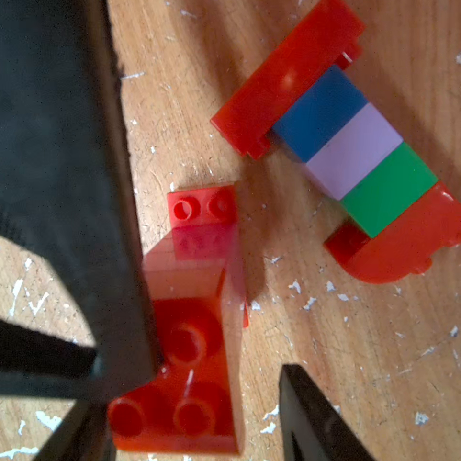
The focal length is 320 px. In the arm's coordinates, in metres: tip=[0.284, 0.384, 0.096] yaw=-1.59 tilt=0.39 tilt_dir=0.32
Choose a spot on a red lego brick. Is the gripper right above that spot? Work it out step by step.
Red lego brick: pixel (320, 45)
Going straight down, the gripper lands at: (202, 384)
Error right in the picture: about 0.038 m
Error up in the picture: about 0.102 m
Picture right, in the arm's axes = (cos(yaw), sin(yaw)) = (cos(-1.59), sin(-1.59)) = (-0.019, -1.000)
Picture up, in the arm's axes = (-sin(yaw), cos(yaw)) = (1.000, -0.019)
Move = error right * picture right + error up * picture up = 0.038 * (-0.019, -1.000) + 0.102 * (1.000, -0.019) = (0.101, -0.040) m
New position = tip + move = (0.284, 0.384) + (0.101, -0.040) = (0.385, 0.344) m
Distance to move = sqrt(0.101^2 + (-0.040)^2) = 0.109 m
Lined up (within 0.02 m)? 0.109 >= 0.02, so no
